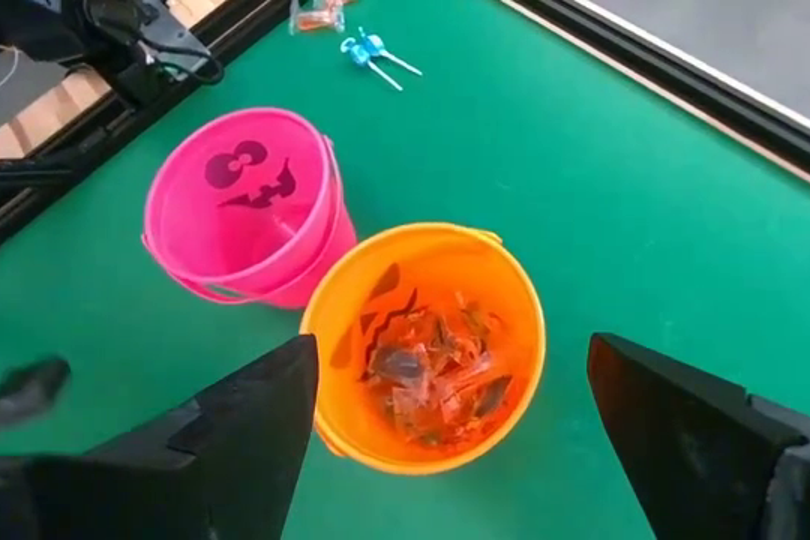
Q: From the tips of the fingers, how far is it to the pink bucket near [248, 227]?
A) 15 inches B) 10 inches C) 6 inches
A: A
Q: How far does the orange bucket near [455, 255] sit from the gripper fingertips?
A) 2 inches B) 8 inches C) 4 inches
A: B
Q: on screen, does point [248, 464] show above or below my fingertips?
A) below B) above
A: A
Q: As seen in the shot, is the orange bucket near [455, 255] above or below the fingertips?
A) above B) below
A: A
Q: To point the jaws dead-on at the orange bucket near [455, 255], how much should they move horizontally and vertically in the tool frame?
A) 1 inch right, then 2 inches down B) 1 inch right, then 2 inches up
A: A
